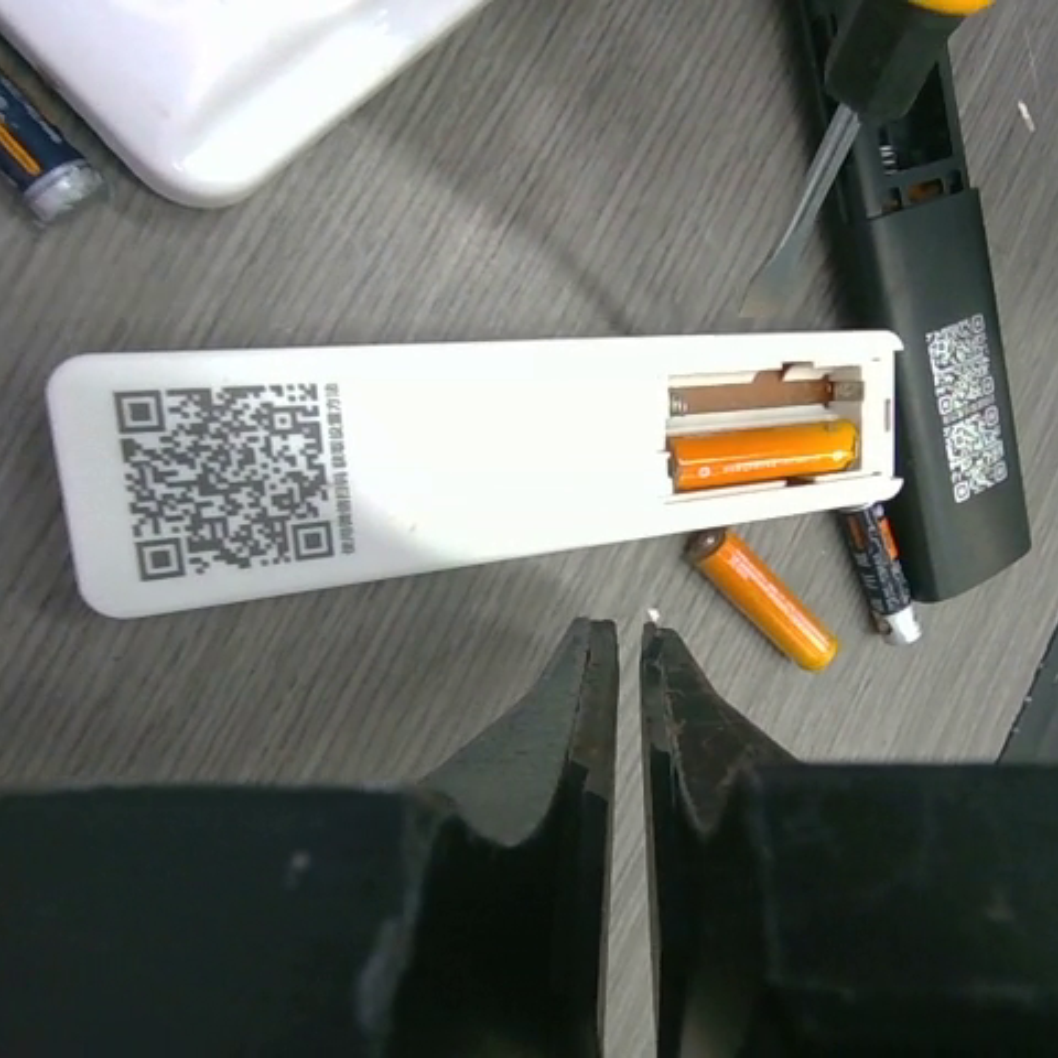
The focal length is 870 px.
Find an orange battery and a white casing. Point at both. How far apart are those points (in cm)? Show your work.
Orange battery: at (710, 461), depth ~ 15.7 cm
White casing: at (490, 450), depth ~ 13.6 cm
Difference across the image ~ 3.6 cm
Depth difference = 15.7 - 13.6 = 2.1 cm
Distance = sqrt(difference across the image**2 + depth difference**2) = sqrt(3.6**2 + 2.1**2) = 4.2 cm
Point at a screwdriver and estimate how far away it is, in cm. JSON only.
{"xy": [891, 42], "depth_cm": 10.1}
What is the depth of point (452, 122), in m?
0.146
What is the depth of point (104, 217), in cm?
12.4
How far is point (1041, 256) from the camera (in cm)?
22.7
